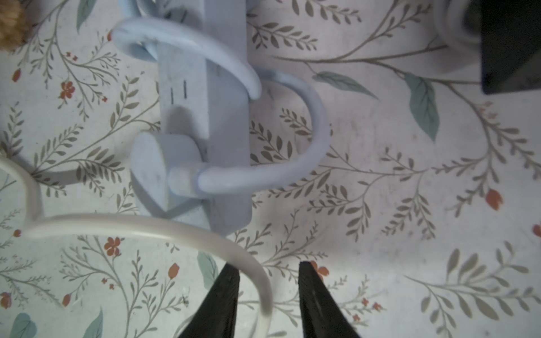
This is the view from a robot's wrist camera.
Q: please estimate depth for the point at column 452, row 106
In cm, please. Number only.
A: 11.1
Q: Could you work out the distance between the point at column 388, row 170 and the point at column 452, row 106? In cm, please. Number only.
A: 5.0
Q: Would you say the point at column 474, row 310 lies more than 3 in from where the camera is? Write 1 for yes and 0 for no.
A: 1
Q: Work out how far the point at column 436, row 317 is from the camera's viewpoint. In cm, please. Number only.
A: 10.8
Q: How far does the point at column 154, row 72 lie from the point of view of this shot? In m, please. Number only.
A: 0.135
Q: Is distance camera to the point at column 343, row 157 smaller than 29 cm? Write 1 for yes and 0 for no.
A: 1
